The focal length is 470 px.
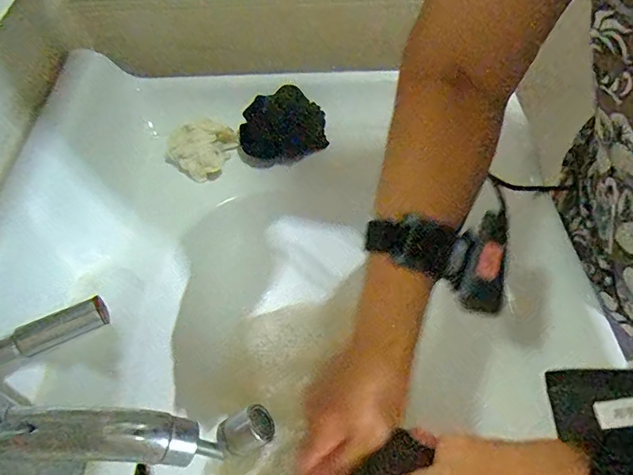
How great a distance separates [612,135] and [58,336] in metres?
0.30

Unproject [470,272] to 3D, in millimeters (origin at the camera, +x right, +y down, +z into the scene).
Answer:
(107, 24, 329)

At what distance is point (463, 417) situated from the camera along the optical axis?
0.43 m

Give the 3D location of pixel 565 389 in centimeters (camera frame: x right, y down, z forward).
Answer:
(13.2, 8.0, 25.0)

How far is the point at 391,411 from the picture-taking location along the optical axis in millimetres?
312

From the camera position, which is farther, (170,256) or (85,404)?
(170,256)

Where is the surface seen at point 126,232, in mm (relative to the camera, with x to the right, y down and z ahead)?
(-183, -5, 456)

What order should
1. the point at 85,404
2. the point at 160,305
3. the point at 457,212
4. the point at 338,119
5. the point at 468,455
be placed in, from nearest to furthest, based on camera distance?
the point at 468,455
the point at 457,212
the point at 85,404
the point at 160,305
the point at 338,119

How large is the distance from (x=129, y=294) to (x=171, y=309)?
0.04 m

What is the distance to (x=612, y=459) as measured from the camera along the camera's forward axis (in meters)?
0.23

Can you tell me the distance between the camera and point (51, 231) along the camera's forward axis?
413 mm

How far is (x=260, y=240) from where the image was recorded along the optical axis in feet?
1.66

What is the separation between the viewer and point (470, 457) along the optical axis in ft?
0.95

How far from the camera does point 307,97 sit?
0.53 meters

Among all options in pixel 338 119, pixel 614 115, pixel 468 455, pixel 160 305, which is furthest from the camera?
pixel 338 119

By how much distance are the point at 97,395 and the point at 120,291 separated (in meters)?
0.09

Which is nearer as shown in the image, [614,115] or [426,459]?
[614,115]

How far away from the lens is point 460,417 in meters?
0.43

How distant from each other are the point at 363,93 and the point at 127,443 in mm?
418

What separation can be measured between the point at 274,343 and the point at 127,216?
0.20 metres

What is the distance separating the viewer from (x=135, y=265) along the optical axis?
0.44 m

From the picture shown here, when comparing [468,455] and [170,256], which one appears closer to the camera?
[468,455]

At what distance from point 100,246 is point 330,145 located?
26.2 cm
